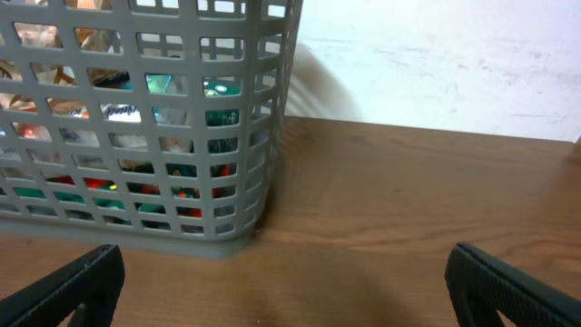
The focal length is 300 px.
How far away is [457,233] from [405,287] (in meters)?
0.118

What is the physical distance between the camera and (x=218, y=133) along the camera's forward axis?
21.2 centimetres

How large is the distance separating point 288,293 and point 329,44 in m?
0.433

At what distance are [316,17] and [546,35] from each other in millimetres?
394

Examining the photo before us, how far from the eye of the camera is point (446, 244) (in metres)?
0.335

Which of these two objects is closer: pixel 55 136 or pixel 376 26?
pixel 55 136

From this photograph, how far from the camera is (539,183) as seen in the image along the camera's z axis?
0.459 m

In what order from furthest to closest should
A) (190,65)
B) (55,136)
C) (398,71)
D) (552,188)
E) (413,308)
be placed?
1. (398,71)
2. (552,188)
3. (413,308)
4. (55,136)
5. (190,65)

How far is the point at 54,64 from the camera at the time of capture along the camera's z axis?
18.6cm

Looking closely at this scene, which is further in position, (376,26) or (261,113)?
(376,26)

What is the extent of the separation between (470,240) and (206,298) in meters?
0.301

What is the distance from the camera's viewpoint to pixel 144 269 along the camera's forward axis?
0.927 ft

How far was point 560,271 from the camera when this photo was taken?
31.2cm

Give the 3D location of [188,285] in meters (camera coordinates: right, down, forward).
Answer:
(-0.092, 0.114, 0.271)

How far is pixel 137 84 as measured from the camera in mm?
191

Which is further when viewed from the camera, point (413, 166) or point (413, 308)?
point (413, 166)

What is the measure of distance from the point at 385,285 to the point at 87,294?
0.882 ft

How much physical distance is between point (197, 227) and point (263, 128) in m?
0.118

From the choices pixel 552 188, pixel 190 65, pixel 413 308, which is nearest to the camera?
pixel 190 65

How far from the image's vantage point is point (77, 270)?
0.243 ft

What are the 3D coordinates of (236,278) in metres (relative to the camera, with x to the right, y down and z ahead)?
(-0.049, 0.111, 0.281)

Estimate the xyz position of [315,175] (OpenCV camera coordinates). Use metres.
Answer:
(0.041, 0.020, 0.439)

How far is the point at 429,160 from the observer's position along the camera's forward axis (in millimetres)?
497
